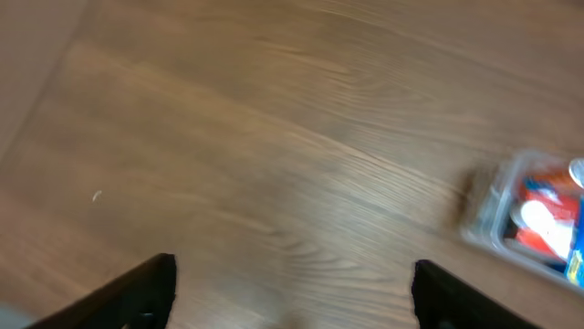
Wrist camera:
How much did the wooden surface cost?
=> Can't tell from the photo
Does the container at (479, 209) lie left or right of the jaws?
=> right
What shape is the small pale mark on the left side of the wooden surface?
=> A thin curve
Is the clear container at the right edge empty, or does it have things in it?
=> It has things in it
